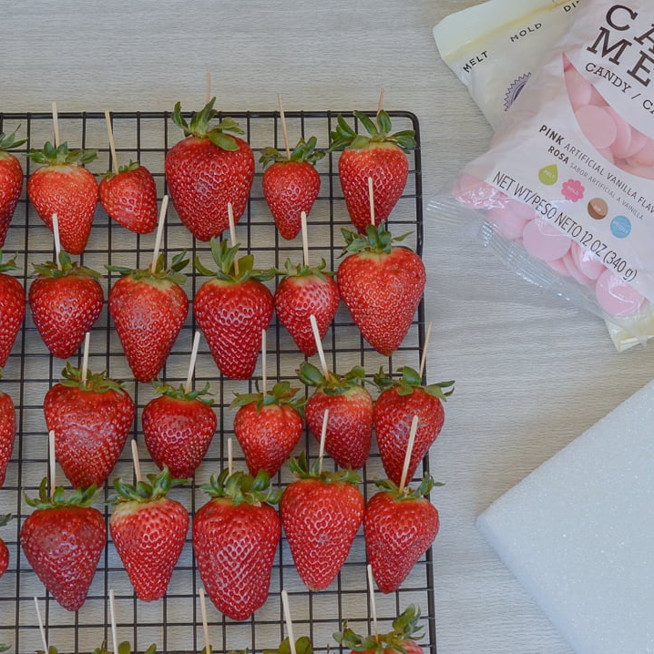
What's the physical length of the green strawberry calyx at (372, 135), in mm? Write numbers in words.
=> Forty-one millimetres.
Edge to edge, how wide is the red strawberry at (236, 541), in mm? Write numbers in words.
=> Thirty-nine millimetres.
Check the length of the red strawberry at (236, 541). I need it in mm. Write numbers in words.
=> Sixty-eight millimetres.
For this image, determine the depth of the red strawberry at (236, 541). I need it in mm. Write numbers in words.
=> Seven hundred twenty-five millimetres.
